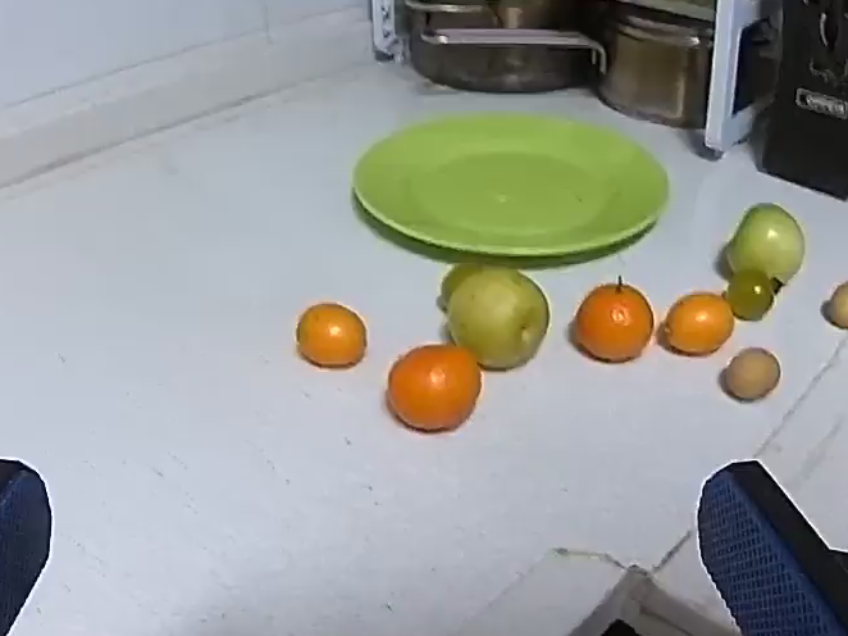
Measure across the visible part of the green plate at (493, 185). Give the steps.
Physical span: about 21.9 cm
Edges: (354, 185), (666, 185)
Span in pixels = 666 - 354 = 312 px
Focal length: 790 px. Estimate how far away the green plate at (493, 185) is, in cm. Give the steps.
Depth = focal length * physical span / span in pixels = 790 * 21.9 / 312 = 55.5 cm
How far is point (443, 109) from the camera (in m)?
0.72
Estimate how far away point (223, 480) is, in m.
0.33
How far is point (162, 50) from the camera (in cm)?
70.2
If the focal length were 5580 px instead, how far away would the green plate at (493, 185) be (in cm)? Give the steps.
Depth = focal length * physical span / span in pixels = 5580 * 21.9 / 312 = 391.7 cm
